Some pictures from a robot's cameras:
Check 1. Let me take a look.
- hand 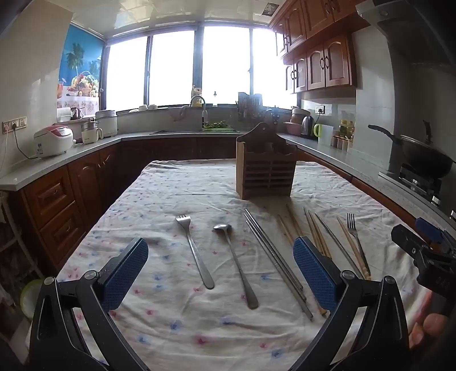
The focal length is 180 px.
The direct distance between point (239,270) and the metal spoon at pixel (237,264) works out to 1.2 cm.
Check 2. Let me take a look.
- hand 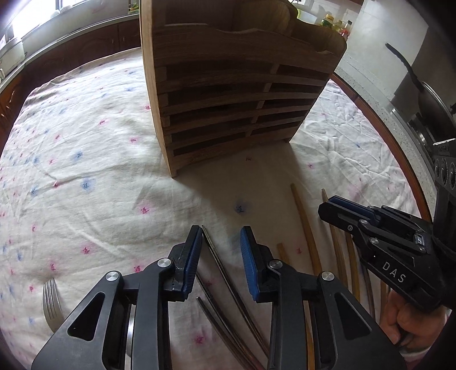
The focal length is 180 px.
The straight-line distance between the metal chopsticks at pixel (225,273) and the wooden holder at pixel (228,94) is 11.8 cm.
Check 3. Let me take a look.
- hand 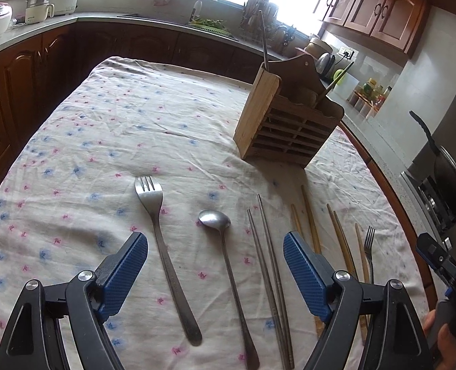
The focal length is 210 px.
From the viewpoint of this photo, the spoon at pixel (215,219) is 22.7 cm away.
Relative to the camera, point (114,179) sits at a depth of 21.1 cm.
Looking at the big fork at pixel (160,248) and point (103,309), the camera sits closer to point (103,309).
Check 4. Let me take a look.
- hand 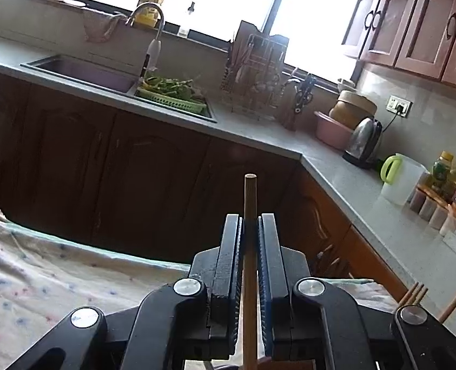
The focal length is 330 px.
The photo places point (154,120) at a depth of 114.3 cm.
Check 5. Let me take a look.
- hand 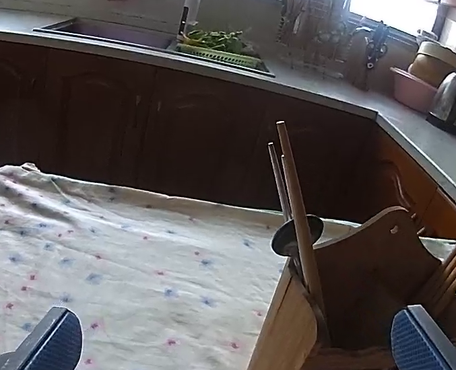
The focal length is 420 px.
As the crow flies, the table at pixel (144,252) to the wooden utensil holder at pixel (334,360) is 27.3 cm.
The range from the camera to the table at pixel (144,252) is 45.4 cm.
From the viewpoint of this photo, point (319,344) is 22.3 cm away.
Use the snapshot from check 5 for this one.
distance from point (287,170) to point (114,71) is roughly 109.4 cm
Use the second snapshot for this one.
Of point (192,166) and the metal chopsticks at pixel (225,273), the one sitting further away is point (192,166).
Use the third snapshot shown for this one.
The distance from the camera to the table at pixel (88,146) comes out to 22.4 cm.
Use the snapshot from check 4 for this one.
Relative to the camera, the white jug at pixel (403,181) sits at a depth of 106.2 cm.
